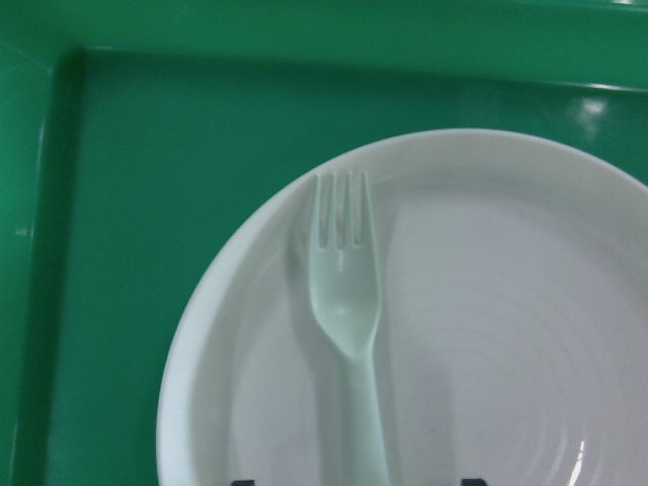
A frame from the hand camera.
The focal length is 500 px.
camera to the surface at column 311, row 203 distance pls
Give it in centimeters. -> 16.3 centimeters.
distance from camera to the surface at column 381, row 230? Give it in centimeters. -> 16.8 centimeters.
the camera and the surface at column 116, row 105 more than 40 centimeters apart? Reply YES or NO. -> NO.
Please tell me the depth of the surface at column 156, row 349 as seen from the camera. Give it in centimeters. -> 17.0 centimeters.
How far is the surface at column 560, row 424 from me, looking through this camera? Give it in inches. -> 6.5 inches.
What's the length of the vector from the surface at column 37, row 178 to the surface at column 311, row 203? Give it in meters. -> 0.096 meters.
